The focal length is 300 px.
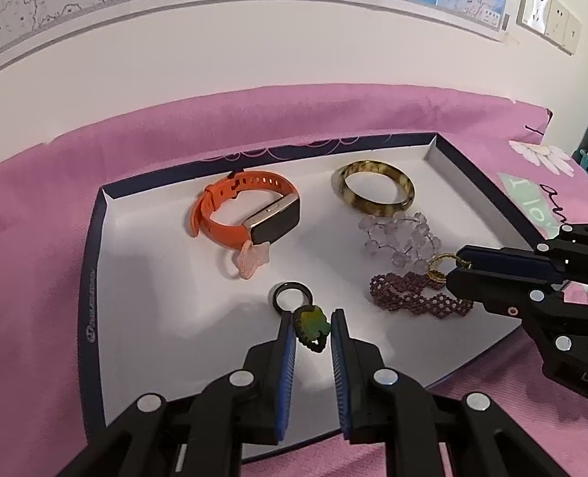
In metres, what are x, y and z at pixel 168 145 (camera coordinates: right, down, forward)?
(-0.119, -0.088, 0.260)

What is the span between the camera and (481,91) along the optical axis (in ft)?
1.188

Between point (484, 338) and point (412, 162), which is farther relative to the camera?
point (412, 162)

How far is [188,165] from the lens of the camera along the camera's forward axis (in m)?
0.205

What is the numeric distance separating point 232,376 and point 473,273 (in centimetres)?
11.7

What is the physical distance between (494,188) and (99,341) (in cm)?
29.6

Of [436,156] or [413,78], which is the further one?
[413,78]

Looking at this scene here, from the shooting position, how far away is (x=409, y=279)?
17.7 centimetres

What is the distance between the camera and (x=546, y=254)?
0.114 meters

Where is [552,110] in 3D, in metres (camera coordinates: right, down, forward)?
(0.562, -0.289, 0.441)

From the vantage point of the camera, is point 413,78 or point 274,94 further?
point 413,78

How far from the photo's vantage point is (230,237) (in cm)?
17.9

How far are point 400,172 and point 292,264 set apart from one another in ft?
0.420

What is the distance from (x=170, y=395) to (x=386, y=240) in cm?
16.1

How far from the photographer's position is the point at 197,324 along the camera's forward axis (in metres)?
0.155

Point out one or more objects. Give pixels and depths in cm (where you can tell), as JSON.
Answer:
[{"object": "green ring", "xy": [310, 324]}, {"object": "pink cloth", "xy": [12, 269]}, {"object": "open white tray", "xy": [466, 170], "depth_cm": 23.7}, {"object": "black ring", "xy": [287, 294]}]

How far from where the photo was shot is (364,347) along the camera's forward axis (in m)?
0.094

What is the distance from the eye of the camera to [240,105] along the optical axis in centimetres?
26.6
